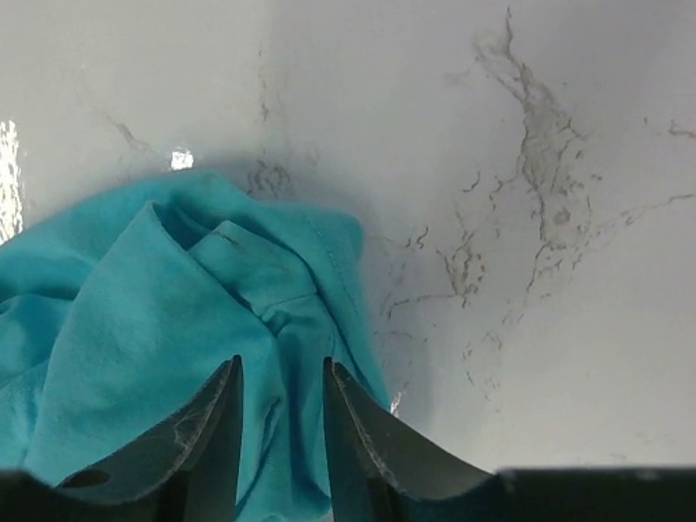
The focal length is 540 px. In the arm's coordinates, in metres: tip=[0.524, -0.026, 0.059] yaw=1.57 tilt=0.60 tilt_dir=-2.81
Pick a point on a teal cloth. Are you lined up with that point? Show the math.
Teal cloth: pixel (94, 322)
Going straight down, the gripper lands at: (294, 349)
Error right in the image ≈ -0.059 m
Error up in the image ≈ 0.009 m
Image right, in the arm's axes = (cos(yaw), sin(yaw)) = (cos(1.57), sin(1.57)) = (0.001, 1.000)
Image up, in the arm's axes = (-sin(yaw), cos(yaw)) = (-1.000, 0.001)
Move = error right × image right + error up × image up = -0.059 × (0.001, 1.000) + 0.009 × (-1.000, 0.001) = (-0.009, -0.059) m
New position = tip + move = (0.524, -0.026) + (-0.009, -0.059) = (0.515, -0.085) m
Length of the move = √((-0.009)² + (-0.059)²) = 0.060 m
Lined up (within 0.02 m)? 0.060 ≥ 0.02, so no
